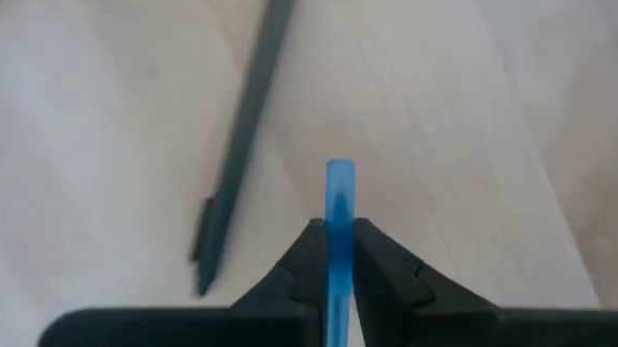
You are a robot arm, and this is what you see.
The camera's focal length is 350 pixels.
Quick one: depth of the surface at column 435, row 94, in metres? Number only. 0.136
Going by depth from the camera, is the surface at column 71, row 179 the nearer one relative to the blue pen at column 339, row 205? nope
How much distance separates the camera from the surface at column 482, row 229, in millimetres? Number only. 141
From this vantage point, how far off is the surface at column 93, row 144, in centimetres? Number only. 14.7
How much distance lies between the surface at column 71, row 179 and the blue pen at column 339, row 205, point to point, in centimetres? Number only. 12.8
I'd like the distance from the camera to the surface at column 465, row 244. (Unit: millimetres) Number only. 142
